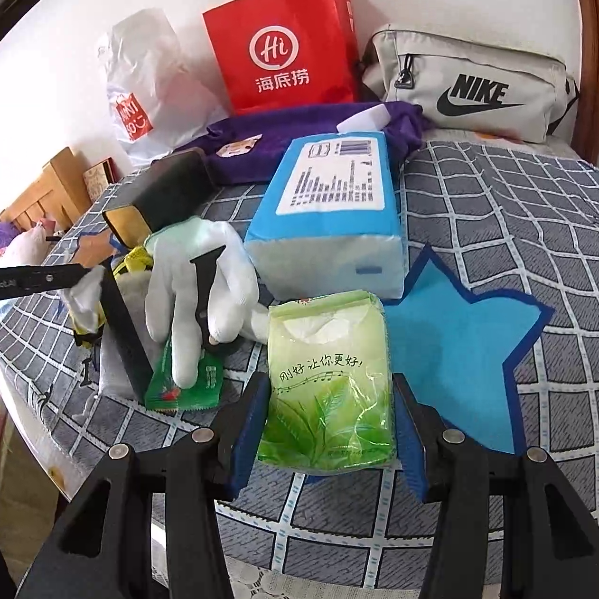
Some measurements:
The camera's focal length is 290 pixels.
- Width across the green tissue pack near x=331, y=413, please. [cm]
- 4.6 cm.
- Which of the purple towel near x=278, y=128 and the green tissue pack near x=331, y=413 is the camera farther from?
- The purple towel.
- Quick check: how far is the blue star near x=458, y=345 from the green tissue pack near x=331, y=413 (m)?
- 0.088 m.
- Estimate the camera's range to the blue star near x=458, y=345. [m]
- 0.152 m.
